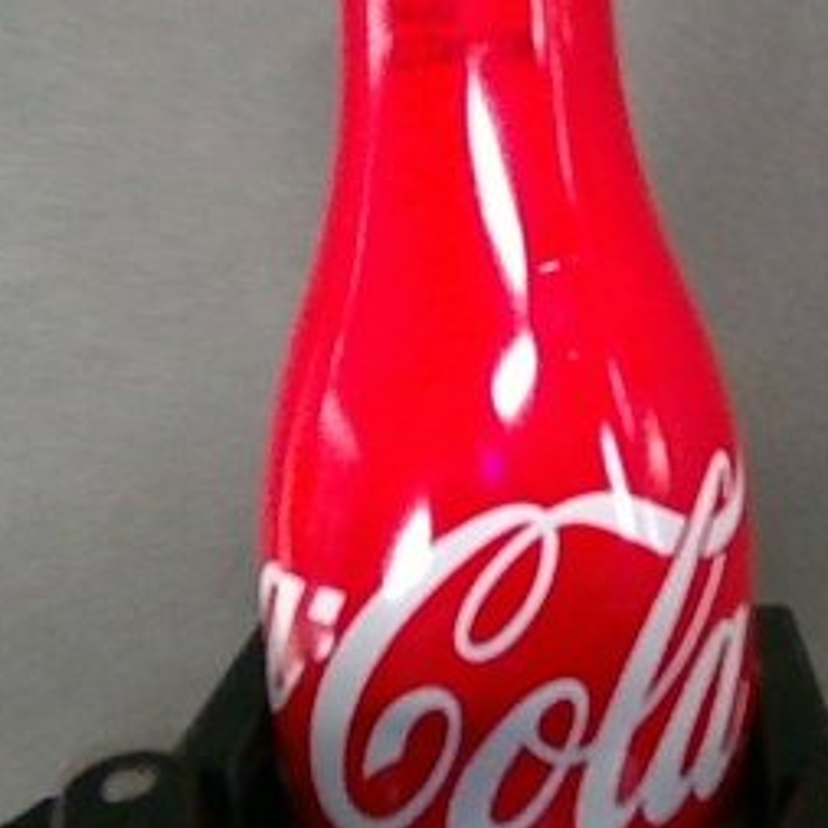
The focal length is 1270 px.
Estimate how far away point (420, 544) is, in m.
0.102
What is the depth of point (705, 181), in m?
0.180
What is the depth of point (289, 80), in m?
0.182
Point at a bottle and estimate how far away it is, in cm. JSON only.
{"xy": [502, 544], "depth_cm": 10.1}
